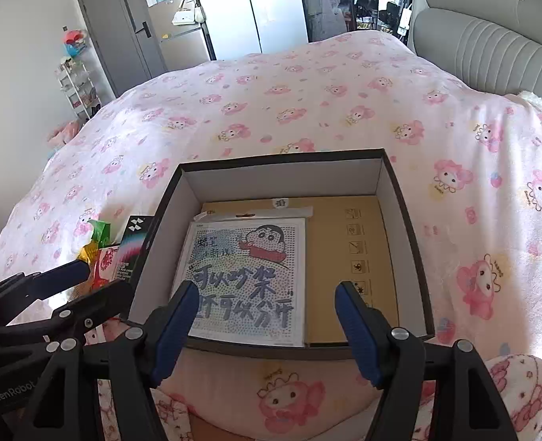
> Identify the one closer to the camera: the black screen-protector package located at column 133, row 243 or the cartoon-printed square pack located at column 246, row 278.
cartoon-printed square pack
> Of the yellow sheet located at column 349, row 266 and pixel column 243, row 12, which is a longer way from the camera?
pixel column 243, row 12
> From the camera's point of view, which is nearer: the dark cardboard box located at column 388, row 213 or pixel column 91, row 91?
dark cardboard box located at column 388, row 213
> What is the depth separation between pixel column 75, row 270 and pixel column 349, row 362, the farther of the two? Measure in m. Number only.
0.098
